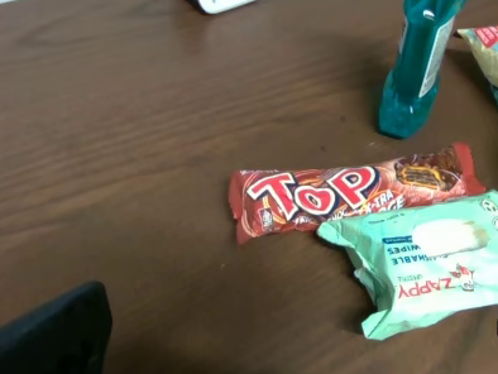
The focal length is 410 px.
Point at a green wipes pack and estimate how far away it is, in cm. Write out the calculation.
Location: (441, 255)
Edge pixels: (443, 204), (460, 310)
Size in the image = sqrt((460 - 443)^2 + (310 - 204)^2) = 107 px
True size: about 6.2 cm
Depth = focal length * true size / size in the image = 410 * 6.2 / 107 = 23.8 cm
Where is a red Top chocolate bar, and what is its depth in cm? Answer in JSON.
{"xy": [281, 200], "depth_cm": 25.6}
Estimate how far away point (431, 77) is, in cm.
28.9
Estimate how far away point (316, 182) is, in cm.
26.7
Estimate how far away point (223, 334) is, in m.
0.222
